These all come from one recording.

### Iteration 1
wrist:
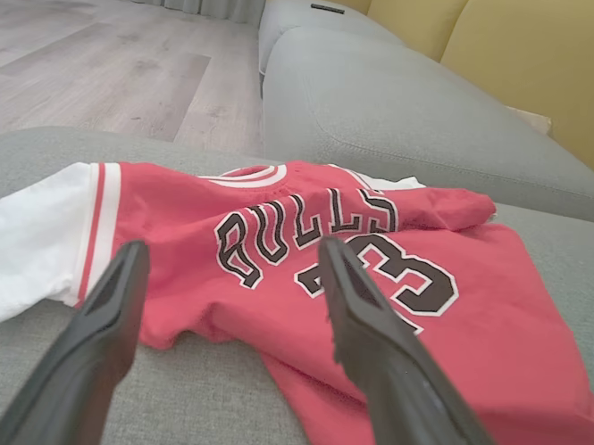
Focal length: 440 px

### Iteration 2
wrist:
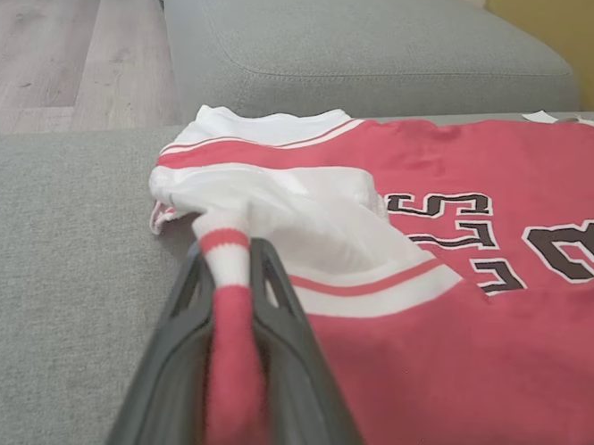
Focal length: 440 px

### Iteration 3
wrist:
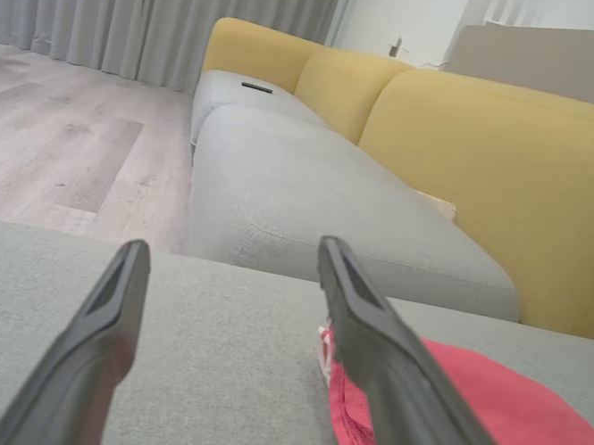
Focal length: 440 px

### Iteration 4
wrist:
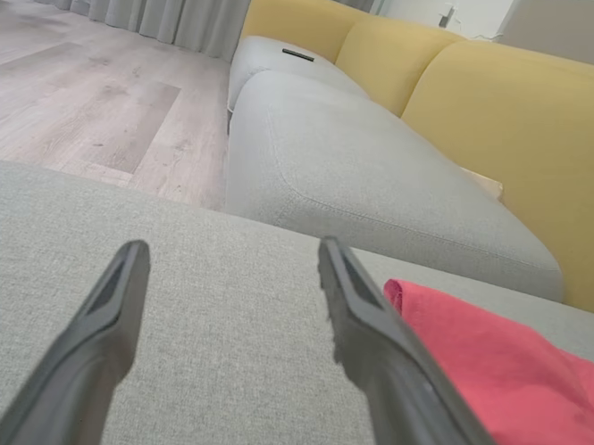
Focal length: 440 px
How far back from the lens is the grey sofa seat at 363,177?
Roughly 76.9 cm from the viewpoint.
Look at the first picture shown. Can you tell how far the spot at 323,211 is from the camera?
Depth: 32.5 cm.
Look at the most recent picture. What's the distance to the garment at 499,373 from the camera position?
Close to 30.3 cm.
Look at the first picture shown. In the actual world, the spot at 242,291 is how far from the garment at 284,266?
Estimated: 5.4 cm.
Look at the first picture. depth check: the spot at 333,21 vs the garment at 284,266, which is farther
The spot at 333,21 is deeper.
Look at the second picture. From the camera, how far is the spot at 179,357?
Approximately 7.0 cm.
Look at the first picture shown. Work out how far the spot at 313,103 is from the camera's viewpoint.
Somewhere near 82.0 cm.
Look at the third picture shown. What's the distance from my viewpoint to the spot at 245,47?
It's 274.4 cm away.
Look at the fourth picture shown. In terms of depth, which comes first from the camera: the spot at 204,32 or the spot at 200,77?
the spot at 200,77
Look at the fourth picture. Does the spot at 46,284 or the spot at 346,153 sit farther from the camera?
I'd go with the spot at 346,153.
